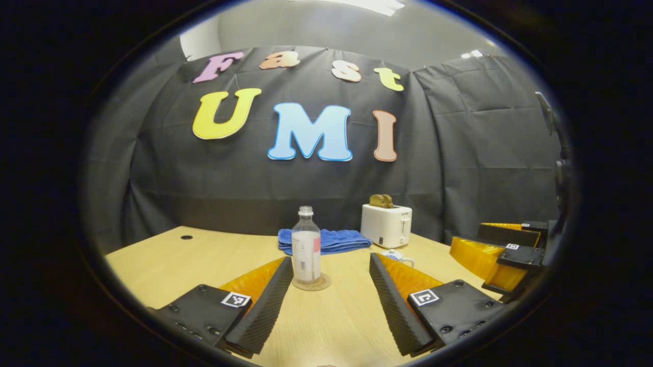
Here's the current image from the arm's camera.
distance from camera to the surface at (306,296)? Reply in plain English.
Seen from the camera, the surface at (306,296) lies at a depth of 10.4 in.

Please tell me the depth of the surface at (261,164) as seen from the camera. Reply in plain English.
The depth of the surface at (261,164) is 26.5 in.

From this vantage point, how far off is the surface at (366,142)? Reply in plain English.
The surface at (366,142) sits 29.8 in from the camera.

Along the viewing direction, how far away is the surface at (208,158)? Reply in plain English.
The camera is separated from the surface at (208,158) by 24.5 in.

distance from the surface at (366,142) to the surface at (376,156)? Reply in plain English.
The distance from the surface at (366,142) to the surface at (376,156) is 3.7 in.

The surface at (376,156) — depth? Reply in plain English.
The estimated depth of the surface at (376,156) from the camera is 29.9 in.

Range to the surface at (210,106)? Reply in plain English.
The distance from the camera to the surface at (210,106) comes out to 24.2 in.

